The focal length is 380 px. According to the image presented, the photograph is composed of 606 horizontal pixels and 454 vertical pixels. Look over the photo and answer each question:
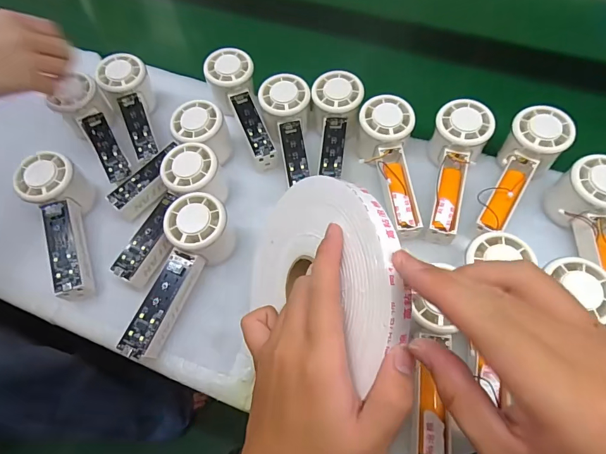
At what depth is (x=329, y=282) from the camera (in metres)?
0.22

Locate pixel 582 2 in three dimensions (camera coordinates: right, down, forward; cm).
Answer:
(47.0, -37.8, 64.1)

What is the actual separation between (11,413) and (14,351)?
0.10 meters

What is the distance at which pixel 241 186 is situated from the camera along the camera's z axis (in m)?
0.44

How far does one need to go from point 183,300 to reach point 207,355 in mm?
55

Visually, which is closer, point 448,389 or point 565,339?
point 565,339

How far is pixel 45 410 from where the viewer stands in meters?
0.63

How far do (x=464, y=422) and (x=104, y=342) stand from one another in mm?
320

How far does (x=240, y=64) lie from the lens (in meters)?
0.45

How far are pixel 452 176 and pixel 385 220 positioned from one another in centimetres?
21.4

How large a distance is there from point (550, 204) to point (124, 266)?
43.4 centimetres

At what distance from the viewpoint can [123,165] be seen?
0.42 metres

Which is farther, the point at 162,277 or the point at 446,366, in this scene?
the point at 162,277

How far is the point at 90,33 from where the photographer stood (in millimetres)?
1916

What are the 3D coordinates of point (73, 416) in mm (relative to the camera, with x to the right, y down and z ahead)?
(-411, 339, 683)

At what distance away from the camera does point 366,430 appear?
186mm

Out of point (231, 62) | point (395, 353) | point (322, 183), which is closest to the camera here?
point (395, 353)

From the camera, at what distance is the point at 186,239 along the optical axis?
13.70 inches

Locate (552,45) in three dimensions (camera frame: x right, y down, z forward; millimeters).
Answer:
(463, -337, 708)

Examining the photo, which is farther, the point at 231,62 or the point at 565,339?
the point at 231,62

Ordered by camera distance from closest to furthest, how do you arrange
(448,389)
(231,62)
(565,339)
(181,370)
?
1. (565,339)
2. (448,389)
3. (181,370)
4. (231,62)

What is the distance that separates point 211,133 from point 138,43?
2046mm

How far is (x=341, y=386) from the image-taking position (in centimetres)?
19.7
